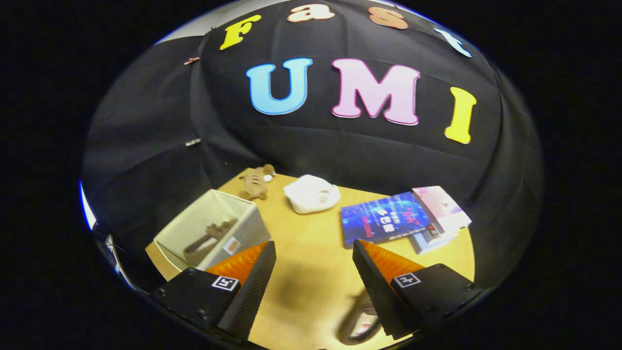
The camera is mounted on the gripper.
If a fog effect that thickens with distance were added to this image, which of the book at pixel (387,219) or the plush toy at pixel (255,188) would stay more clearly visible?
[A] the plush toy
[B] the book
Answer: [B] the book
Flicking between left and right images of a stereo camera here, which would appear to jump more: the plush toy or the book?
[A] the book
[B] the plush toy
Answer: [A] the book
If the plush toy and the book swapped places, which one would move leftward in the picture, the plush toy or the book?
[A] the book
[B] the plush toy
Answer: [A] the book
To drag the plush toy away from the book, should I pull it leftward in the picture?
[A] yes
[B] no
Answer: [A] yes
